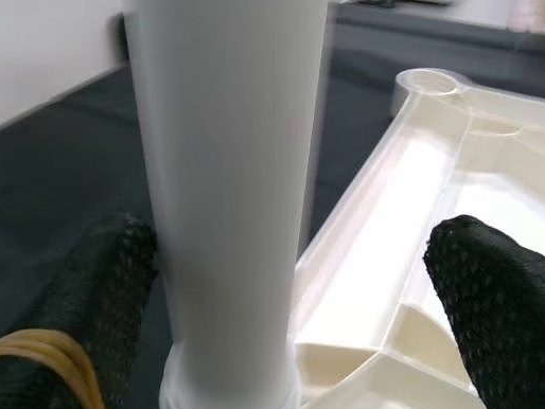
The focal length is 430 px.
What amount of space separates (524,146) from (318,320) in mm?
212

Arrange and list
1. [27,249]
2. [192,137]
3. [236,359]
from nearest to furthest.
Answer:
[192,137] < [236,359] < [27,249]

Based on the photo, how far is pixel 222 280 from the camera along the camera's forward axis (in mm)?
93

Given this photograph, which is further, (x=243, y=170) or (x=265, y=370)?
(x=265, y=370)

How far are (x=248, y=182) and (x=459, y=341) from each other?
0.170 feet

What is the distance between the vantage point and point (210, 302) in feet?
0.316

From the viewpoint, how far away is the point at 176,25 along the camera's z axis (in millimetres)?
69

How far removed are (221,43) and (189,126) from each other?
0.050 ft

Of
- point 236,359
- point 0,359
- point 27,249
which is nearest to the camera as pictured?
point 0,359

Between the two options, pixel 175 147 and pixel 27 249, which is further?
pixel 27 249

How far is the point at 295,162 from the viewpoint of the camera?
9.3 centimetres

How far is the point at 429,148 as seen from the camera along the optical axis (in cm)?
35.5

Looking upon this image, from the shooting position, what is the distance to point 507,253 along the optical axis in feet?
0.263

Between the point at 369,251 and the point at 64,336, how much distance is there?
236 millimetres

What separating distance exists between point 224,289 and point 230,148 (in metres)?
0.033

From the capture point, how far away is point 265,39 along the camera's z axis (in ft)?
0.234

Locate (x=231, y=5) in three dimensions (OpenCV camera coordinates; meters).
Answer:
(-0.006, -0.031, 0.067)

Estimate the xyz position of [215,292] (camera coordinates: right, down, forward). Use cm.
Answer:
(-1.3, 2.0, 9.5)

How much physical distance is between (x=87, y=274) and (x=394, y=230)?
0.247 m

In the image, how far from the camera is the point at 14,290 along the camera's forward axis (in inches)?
9.77

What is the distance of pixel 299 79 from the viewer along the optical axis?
0.269 ft

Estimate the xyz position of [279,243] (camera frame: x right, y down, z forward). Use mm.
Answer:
(1, 9, 95)

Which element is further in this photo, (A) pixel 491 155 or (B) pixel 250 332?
(A) pixel 491 155
